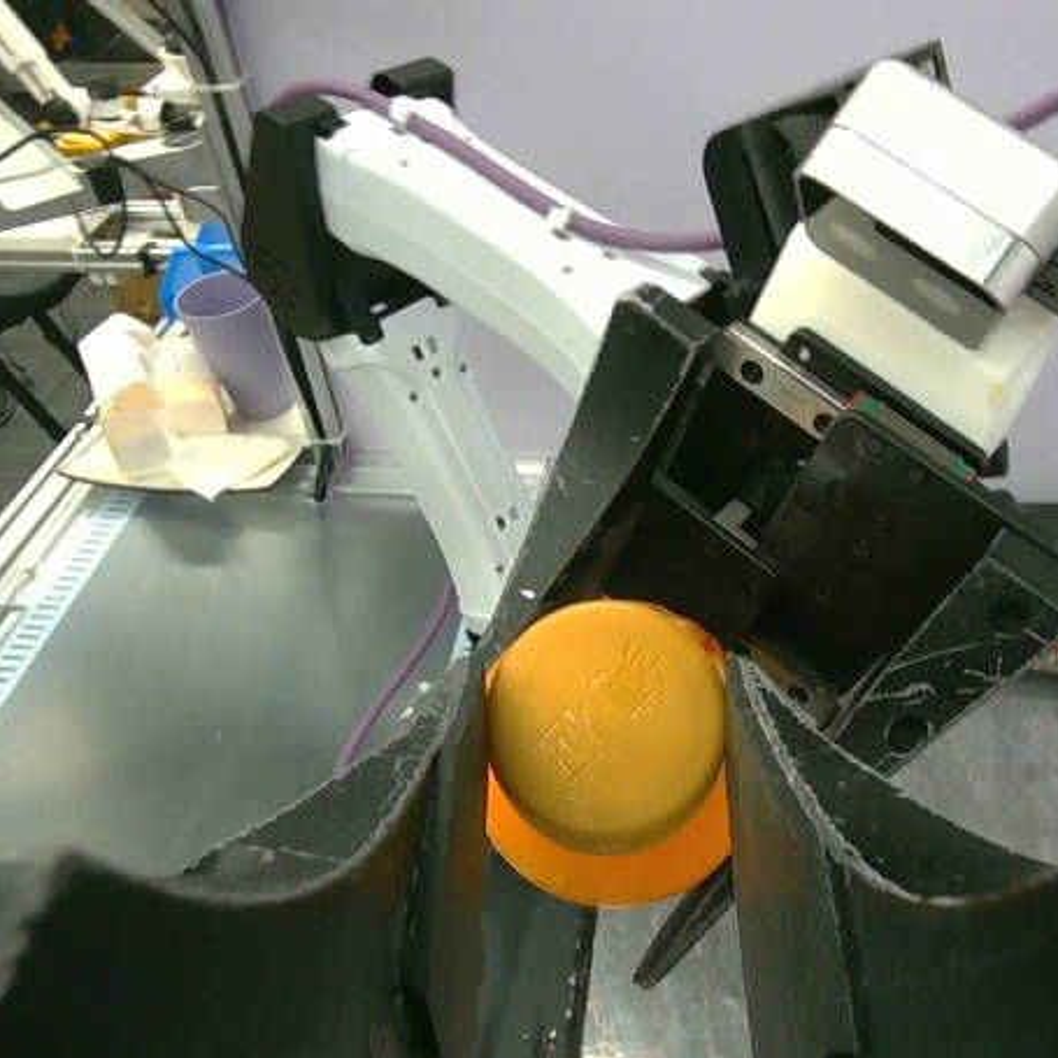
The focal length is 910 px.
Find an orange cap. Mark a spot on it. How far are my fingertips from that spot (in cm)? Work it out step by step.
Where the fingertips would meet: pixel (614, 687), depth ≈ 14.9 cm
Orange cap: pixel (608, 812), depth ≈ 13.6 cm
Ahead = object depth - fingertip depth = 13.6 - 14.9 = -1.3 cm
Right of the fingertips ≈ -0.1 cm
Down from the fingertips ≈ 1.7 cm
Total distance = sqrt(ahead^2 + right^2 + down^2) = sqrt((-1.3)^2 + (-0.1)^2 + 1.7^2) = 2.1 cm
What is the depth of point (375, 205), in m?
0.382
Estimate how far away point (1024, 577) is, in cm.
16.9
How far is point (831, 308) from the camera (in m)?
0.190
